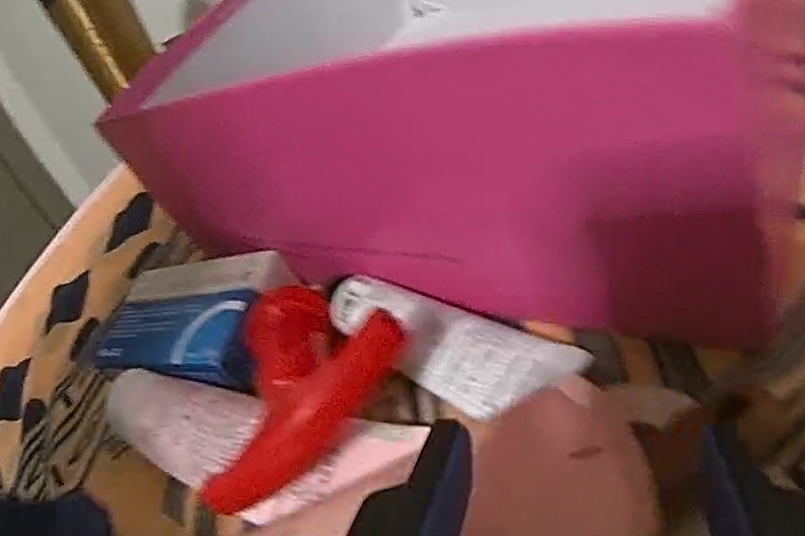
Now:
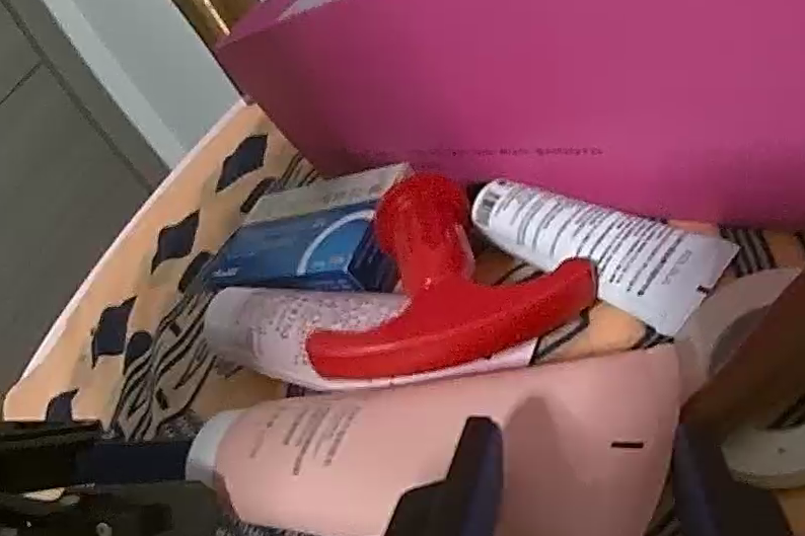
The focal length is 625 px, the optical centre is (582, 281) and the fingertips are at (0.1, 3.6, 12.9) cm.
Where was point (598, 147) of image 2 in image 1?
[458, 254]
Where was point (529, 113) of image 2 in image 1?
[395, 210]
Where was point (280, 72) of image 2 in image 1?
[153, 155]
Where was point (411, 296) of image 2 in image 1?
[269, 407]
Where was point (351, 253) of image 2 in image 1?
[221, 347]
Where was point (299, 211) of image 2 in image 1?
[177, 292]
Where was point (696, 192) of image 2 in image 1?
[555, 295]
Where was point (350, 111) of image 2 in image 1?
[220, 199]
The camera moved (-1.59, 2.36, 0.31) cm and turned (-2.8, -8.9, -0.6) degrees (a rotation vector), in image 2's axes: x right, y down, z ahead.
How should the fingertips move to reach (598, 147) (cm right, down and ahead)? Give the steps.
Match in image 1: (458, 254)
Lens distortion: small
With the camera's turn undone = (458, 254) rotated by (2.8, 8.9, 0.6) degrees = (557, 223)
Shift in y = 223 - 147 = 76 px
Pixels from centre = 223 - 281 = -58 px
Depth = (focal length × move down - pixels from centre × move ahead) / shift = (625 × 2.36 - (-58) × 0.31) / 76 = (1475 - (-17.98)) / 76 = 1492.98 / 76 = 19.6 cm
Right of the camera = (x - centre x) × depth / focal length = (598 - 582) × 19.6 / 625 = 0.5 cm
Down from the camera = (y - centre y) × depth / focal length = (147 - 281) × 19.6 / 625 = -4.2 cm
Offset = (right, down, depth) - fingertips = (0.5, -4.2, 19.6) - (0.1, 3.6, 12.9) = (0.4, -7.8, 6.7) cm
Would the fingertips close on that exact spot? no
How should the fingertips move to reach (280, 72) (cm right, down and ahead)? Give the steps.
Match in image 1: (153, 155)
Lens distortion: too large to triangulate
Depth ≈ 23.3 cm
Right of the camera ≈ -12.9 cm
Down from the camera ≈ -8.9 cm
Offset = (right, down, depth) - fingertips = (-12.9, -8.9, 23.3) - (0.1, 3.6, 12.9) = (-13.0, -12.5, 10.4) cm
Would the fingertips close on that exact spot? no
